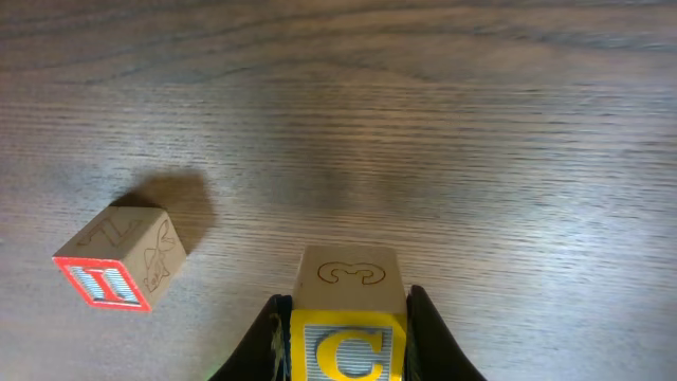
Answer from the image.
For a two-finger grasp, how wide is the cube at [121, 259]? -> 4.6 cm
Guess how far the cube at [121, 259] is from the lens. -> 12.3 cm
